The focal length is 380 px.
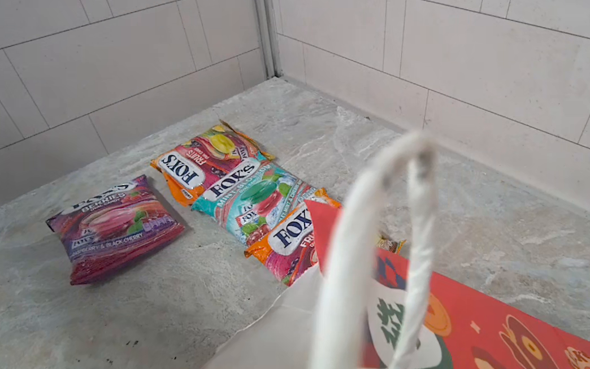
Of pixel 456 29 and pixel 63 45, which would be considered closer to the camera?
pixel 456 29

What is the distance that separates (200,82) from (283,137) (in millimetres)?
254

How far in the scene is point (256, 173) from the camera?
0.554m

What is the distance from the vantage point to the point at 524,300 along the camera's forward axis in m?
0.385

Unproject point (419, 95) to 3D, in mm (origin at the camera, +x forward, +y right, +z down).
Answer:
(637, 216, -141)

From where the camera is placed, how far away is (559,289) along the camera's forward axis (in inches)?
15.29

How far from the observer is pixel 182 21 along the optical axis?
758mm

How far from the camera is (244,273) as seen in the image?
1.536 feet

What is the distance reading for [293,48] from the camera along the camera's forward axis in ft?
2.759

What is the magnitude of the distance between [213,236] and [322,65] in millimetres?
431

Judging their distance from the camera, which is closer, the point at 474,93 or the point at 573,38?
the point at 573,38

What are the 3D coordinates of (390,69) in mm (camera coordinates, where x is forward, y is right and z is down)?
(665, 171, -186)

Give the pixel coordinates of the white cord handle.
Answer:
[352,315]

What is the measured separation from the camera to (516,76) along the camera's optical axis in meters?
0.496

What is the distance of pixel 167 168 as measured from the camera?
59.3cm

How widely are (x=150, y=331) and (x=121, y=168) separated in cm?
31.1

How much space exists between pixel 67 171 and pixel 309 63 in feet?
1.594

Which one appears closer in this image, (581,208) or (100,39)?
(581,208)
